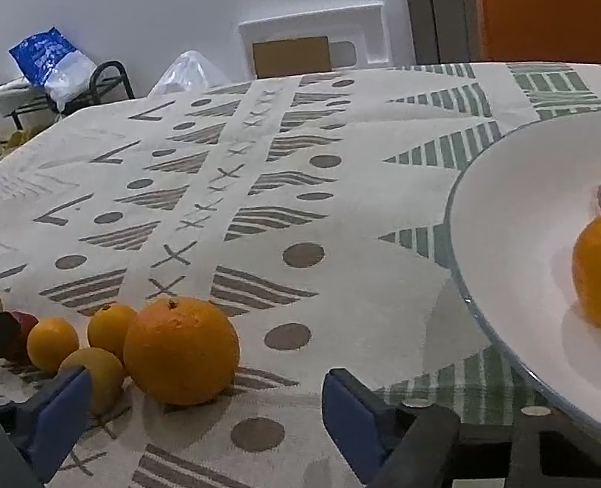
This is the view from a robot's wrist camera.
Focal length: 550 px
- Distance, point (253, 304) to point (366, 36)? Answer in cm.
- Estimated: 147.7 centimetres.
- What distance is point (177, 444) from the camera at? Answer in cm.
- 17.9 centimetres.
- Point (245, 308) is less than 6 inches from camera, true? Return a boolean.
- False
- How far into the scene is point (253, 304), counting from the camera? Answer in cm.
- It's 23.2 centimetres away.
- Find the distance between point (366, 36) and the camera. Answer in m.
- Maybe 1.546 metres.
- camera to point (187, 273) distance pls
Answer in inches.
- Its depth is about 9.9 inches.
